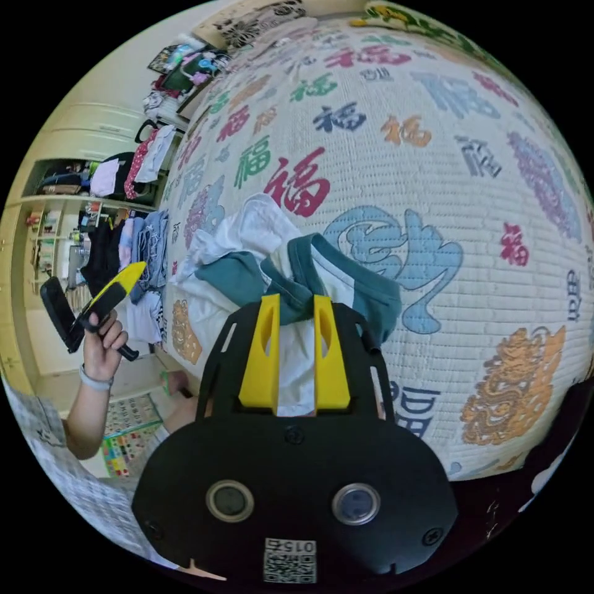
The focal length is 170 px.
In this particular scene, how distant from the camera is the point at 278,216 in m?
0.228

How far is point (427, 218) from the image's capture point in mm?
145

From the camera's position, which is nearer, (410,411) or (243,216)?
(410,411)

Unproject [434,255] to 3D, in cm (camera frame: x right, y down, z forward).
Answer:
(14.3, -4.9, 14.6)

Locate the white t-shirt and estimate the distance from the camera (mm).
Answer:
(247, 234), 250 mm

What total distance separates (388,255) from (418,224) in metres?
0.050

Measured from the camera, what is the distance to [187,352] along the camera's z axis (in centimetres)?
41.8

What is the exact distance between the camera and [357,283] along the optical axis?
171 mm

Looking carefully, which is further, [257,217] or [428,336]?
[257,217]

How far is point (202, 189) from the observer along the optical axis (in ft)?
1.184

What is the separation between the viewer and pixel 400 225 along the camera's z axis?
16.1 cm

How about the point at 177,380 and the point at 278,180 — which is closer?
the point at 278,180

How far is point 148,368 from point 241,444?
314.8cm

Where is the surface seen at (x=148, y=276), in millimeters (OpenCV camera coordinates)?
(-496, -84, 447)

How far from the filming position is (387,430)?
4.4 centimetres

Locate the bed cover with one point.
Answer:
[432, 154]

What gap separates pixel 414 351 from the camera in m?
0.162

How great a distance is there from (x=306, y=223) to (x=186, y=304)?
0.386 meters

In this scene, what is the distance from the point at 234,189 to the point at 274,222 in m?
0.152
